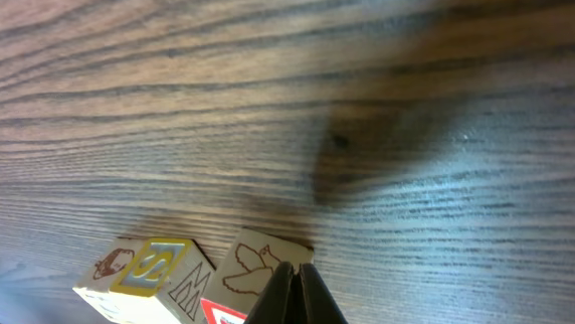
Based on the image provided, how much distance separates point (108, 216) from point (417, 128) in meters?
0.15

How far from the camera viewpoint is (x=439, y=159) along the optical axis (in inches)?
3.01

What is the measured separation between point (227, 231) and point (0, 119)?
0.362 ft

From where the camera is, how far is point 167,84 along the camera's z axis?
0.09 meters

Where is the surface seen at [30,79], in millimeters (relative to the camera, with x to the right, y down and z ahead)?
(-91, -29, 116)

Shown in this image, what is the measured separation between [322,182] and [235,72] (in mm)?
39

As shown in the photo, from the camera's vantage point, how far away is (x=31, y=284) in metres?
0.32

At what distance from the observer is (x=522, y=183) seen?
2.86 inches

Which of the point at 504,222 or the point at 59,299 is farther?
the point at 59,299

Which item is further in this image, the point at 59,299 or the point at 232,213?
the point at 59,299

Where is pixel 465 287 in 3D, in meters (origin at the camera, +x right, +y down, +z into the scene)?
(0.056, 0.040, 0.101)

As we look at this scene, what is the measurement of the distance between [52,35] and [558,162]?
0.14m

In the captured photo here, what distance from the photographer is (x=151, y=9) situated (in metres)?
0.08

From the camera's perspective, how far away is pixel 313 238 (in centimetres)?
11.4

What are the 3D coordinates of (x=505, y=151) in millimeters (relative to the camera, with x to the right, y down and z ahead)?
(47, -2, 70)

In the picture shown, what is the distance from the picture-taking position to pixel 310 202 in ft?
0.34

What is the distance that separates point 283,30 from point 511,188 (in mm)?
64

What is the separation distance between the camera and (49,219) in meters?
0.20

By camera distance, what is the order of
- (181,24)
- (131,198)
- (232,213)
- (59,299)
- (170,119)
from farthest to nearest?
1. (59,299)
2. (131,198)
3. (232,213)
4. (170,119)
5. (181,24)

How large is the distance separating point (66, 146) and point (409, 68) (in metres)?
0.14

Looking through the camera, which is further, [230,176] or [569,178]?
[230,176]

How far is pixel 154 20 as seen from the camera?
0.268 ft

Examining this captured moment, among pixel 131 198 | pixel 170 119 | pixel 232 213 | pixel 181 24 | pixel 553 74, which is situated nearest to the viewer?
pixel 553 74
